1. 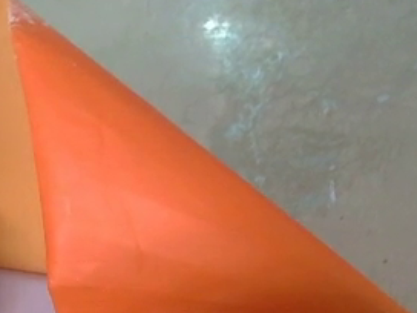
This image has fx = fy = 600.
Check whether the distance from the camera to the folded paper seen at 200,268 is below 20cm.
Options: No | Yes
Yes
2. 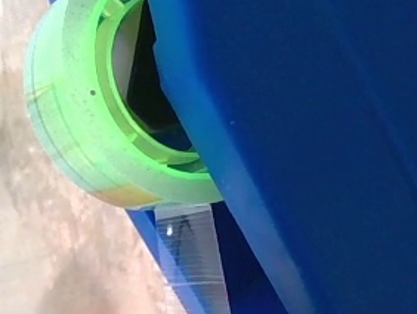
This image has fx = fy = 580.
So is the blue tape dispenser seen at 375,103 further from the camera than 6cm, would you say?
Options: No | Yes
Yes
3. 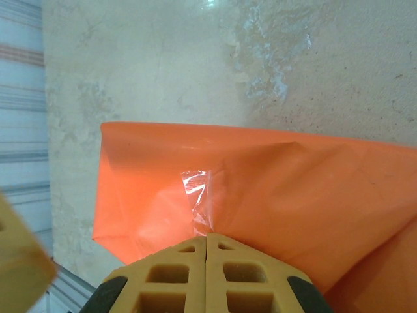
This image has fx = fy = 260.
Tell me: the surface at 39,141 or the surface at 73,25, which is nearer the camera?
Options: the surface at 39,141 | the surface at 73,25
the surface at 73,25
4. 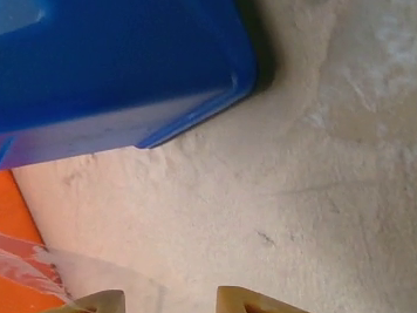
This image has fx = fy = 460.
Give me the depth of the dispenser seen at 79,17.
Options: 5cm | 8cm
8cm
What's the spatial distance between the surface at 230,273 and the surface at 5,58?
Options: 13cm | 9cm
9cm
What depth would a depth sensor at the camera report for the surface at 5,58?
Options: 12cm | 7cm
7cm
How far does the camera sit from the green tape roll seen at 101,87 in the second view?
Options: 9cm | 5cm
9cm
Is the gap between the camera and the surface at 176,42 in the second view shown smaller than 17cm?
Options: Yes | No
Yes
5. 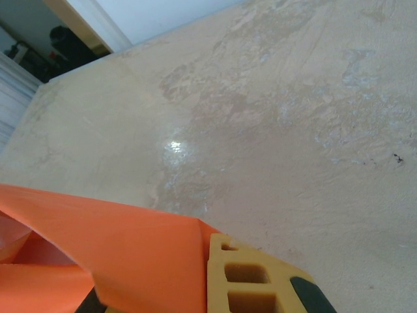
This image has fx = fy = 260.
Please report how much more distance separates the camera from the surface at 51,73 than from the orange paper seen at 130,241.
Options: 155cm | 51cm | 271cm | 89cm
271cm
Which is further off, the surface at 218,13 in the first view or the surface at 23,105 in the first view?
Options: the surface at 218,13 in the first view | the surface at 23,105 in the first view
the surface at 218,13 in the first view
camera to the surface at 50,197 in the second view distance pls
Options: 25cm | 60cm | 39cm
39cm
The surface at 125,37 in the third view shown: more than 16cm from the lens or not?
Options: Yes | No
Yes
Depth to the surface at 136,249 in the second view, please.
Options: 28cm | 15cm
28cm
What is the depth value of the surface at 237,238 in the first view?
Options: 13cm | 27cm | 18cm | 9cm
9cm
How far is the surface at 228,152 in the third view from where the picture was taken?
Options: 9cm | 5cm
9cm
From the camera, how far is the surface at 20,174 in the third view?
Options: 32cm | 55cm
55cm
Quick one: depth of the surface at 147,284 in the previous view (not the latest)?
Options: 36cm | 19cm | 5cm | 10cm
19cm
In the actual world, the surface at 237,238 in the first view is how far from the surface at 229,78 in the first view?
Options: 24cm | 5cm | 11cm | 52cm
24cm
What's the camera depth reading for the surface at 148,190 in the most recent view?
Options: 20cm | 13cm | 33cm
33cm
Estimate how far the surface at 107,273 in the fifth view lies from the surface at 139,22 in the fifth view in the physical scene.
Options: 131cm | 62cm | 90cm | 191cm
62cm
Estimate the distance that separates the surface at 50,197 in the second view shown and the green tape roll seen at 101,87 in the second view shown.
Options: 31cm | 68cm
31cm
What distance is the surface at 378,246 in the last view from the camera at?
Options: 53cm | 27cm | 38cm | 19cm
19cm
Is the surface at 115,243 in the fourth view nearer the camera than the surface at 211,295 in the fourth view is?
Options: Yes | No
No
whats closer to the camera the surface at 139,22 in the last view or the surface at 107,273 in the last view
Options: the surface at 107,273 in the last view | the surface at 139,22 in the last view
the surface at 107,273 in the last view
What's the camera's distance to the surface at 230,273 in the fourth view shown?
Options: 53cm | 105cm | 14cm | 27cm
14cm
